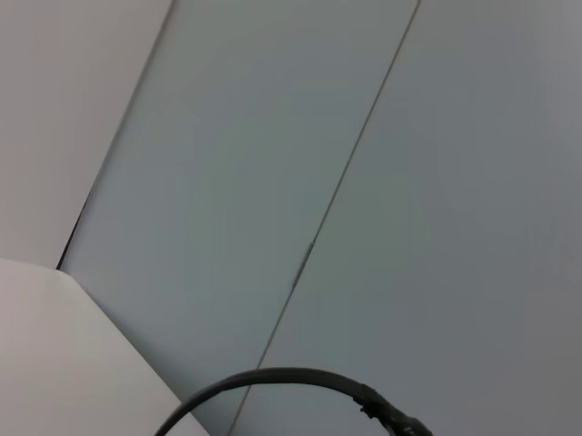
Quick one: depth of the spot at (509, 231)?
[A] 29 centimetres
[B] 20 centimetres
[C] 56 centimetres
[D] 40 centimetres
=> D
Quick one: depth of the spot at (32, 185)?
[A] 41 centimetres
[B] 72 centimetres
=> B
Quick one: depth of the spot at (40, 362)?
[A] 35 centimetres
[B] 25 centimetres
[C] 51 centimetres
[D] 73 centimetres
=> C
Quick one: depth of the spot at (436, 173)?
[A] 45 centimetres
[B] 26 centimetres
=> A
